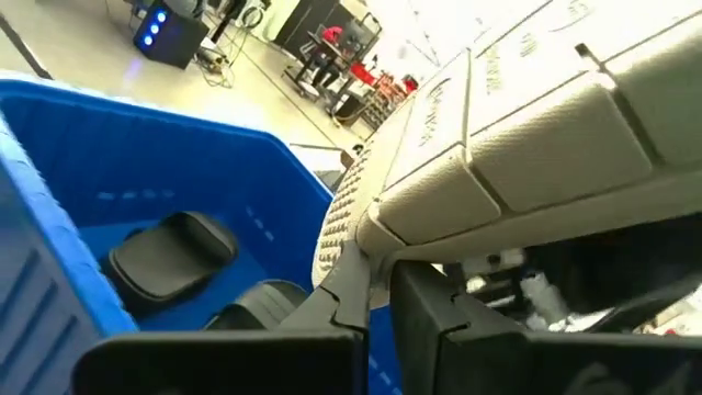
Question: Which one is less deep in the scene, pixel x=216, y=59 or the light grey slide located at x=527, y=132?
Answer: The light grey slide located at x=527, y=132.

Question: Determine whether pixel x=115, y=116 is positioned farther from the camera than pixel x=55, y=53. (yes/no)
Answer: No.

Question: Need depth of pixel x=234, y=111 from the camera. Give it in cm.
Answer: 348.0 cm.

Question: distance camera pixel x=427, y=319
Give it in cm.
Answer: 6.4 cm.

